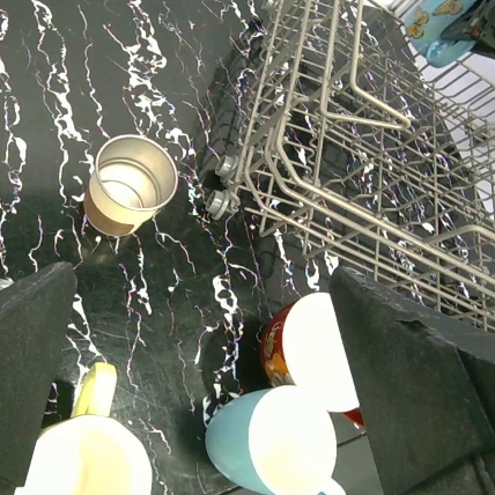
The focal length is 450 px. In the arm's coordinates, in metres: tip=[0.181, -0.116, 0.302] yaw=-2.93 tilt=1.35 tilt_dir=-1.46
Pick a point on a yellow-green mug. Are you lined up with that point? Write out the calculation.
Yellow-green mug: pixel (86, 466)
Spot straight below the gripper: (59, 379)
Offset right in the image ≈ 0.009 m
Offset up in the image ≈ -0.062 m
Image right, in the arm's axes = (cos(yaw), sin(yaw)) = (cos(-2.93), sin(-2.93)) = (-0.978, -0.210)
Image up, in the arm's axes = (-sin(yaw), cos(yaw)) = (0.210, -0.978)
Move = offset right · image right + offset up · image up = 0.009 · (-0.978, -0.210) + (-0.062) · (0.210, -0.978) = (-0.022, 0.059) m
Target = tip + move = (0.181, -0.116) + (-0.022, 0.059) = (0.159, -0.057) m
Length of the move = √((-0.022)² + 0.059²) = 0.063 m
Lined up (within 0.02 m)? 0.063 ≥ 0.02, so no
